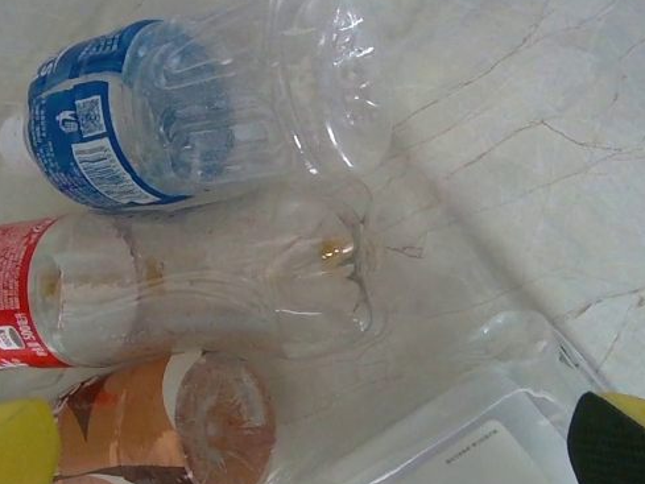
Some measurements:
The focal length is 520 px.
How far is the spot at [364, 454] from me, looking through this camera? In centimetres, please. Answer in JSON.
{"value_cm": 16.2}
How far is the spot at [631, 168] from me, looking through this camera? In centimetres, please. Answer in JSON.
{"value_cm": 17.7}
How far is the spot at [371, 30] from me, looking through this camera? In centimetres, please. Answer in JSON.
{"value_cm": 19.6}
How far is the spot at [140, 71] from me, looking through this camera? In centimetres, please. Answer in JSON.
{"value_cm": 15.8}
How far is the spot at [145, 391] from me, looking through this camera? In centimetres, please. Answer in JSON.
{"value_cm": 17.9}
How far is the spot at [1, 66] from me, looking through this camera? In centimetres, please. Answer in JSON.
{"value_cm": 24.8}
